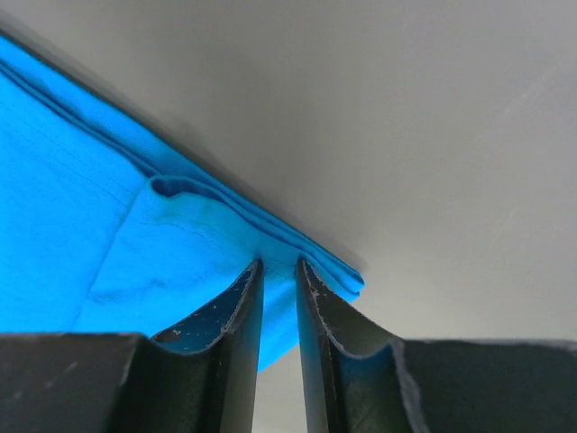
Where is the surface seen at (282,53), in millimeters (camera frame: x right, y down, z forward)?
(-2, -54, 114)

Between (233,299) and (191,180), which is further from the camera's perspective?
(191,180)

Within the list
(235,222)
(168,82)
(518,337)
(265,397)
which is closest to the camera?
(168,82)

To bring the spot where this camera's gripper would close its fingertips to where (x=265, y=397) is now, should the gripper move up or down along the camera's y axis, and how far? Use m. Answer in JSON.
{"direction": "down", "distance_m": 0.083}

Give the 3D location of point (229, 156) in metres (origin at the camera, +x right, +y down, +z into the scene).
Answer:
(-0.022, -0.024, 0.133)

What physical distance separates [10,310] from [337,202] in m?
0.180

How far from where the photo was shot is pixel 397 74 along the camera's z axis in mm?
114

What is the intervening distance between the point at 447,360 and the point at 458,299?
0.139 metres

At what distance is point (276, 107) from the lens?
12.2 cm

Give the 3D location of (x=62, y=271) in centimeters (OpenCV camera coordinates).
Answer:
(-10.7, 2.5, 16.6)

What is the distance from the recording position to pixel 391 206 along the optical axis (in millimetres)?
137

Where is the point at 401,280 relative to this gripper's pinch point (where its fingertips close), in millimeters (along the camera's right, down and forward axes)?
(53, 6, 5)

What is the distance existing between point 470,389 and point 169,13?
0.125 metres

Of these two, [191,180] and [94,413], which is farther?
[191,180]

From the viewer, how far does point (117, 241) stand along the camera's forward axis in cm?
15.3

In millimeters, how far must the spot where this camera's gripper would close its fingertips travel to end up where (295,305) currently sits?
25

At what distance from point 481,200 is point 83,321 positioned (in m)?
0.192

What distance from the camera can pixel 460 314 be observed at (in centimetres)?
16.0

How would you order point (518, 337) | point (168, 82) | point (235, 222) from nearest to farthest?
point (168, 82) < point (235, 222) < point (518, 337)

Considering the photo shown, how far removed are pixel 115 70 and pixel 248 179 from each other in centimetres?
5.9

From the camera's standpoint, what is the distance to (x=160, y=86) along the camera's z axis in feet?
0.401

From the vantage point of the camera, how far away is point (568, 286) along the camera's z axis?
147mm

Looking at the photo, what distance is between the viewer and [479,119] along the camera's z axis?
0.118m

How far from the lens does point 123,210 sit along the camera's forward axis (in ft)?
0.475

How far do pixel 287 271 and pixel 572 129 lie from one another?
0.115 meters

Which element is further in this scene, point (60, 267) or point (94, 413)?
point (60, 267)

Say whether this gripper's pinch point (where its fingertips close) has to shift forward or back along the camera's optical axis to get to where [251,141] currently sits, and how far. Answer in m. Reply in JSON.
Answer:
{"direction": "back", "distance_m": 0.020}
